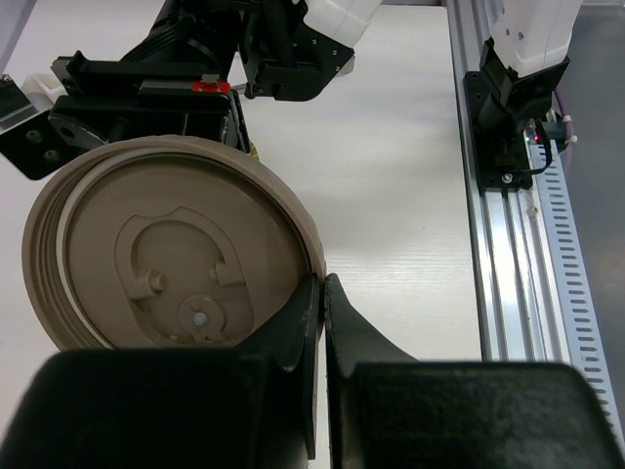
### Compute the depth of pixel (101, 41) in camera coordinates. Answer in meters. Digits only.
0.611

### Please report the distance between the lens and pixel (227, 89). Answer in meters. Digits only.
0.199

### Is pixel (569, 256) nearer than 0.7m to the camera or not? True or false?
True

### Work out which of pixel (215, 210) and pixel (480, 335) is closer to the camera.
pixel (215, 210)

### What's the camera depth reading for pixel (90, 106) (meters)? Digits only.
0.204

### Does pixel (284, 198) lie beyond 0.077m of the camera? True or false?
True

